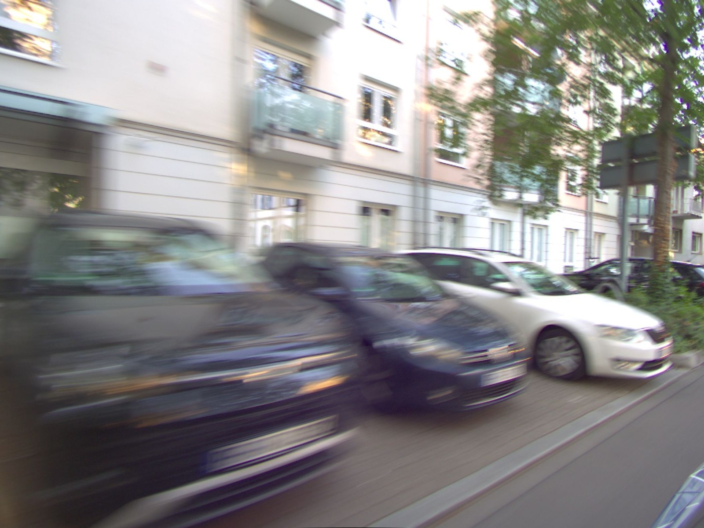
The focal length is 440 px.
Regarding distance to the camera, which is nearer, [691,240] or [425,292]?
[425,292]

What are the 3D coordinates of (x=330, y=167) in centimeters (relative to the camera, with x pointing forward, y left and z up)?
(1023, 50, 217)

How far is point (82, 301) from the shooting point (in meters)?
2.34

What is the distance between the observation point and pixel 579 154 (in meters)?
11.8

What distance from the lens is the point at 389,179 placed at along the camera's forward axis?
1149 cm

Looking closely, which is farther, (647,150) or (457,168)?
(457,168)

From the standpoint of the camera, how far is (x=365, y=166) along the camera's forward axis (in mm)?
10954

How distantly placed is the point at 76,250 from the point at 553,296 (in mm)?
5241

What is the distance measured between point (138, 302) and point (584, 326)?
477 centimetres

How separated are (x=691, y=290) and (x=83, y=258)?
9.97 m

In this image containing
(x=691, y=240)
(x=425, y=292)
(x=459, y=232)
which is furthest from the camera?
(x=691, y=240)

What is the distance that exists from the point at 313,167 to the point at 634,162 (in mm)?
7062

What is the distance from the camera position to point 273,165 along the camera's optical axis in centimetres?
934

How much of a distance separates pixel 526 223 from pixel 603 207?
730 centimetres

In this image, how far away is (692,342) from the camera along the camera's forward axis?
6.64 meters

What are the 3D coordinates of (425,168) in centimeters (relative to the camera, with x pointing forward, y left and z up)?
(1243, -211, 263)

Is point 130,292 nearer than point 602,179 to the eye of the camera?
Yes

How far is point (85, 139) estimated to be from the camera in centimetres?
782

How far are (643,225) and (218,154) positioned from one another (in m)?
22.5

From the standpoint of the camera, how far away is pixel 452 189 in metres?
13.3

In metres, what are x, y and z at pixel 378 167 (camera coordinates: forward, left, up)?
(11.14, -0.67, 2.38)

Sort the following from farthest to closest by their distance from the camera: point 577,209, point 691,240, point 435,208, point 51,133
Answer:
point 691,240, point 577,209, point 435,208, point 51,133

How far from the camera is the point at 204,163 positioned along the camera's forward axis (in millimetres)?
8364
